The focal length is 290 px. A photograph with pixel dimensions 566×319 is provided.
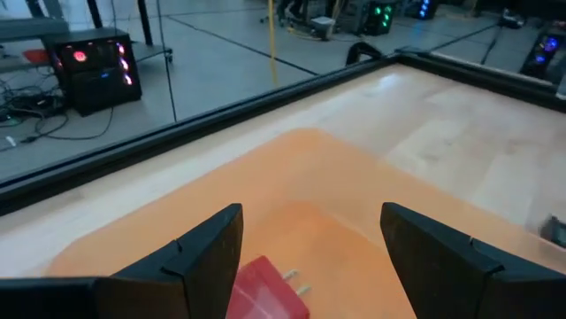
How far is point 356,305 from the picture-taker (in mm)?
184

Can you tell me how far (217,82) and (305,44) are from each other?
5.851 feet

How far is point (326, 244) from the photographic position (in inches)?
8.72

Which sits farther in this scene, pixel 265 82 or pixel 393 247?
pixel 265 82

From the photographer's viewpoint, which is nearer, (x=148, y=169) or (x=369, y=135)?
(x=148, y=169)

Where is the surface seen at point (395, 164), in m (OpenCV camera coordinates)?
(0.122, 0.002, 0.315)

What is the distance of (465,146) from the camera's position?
35.7cm

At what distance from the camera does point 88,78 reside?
78.54 inches

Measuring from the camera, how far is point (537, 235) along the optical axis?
244mm

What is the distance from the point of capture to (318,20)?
4.276 m

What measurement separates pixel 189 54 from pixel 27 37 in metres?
1.523

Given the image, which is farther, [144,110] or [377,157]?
[144,110]

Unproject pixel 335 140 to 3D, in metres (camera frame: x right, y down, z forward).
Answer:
(0.060, -0.027, 0.346)

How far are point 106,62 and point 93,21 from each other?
73.7 centimetres

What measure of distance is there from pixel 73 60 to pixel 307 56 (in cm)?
241.5

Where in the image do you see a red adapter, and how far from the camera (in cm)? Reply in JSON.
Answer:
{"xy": [264, 290], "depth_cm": 15.6}

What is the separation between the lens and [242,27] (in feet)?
14.526

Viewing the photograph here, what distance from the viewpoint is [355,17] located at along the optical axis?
4.518 meters
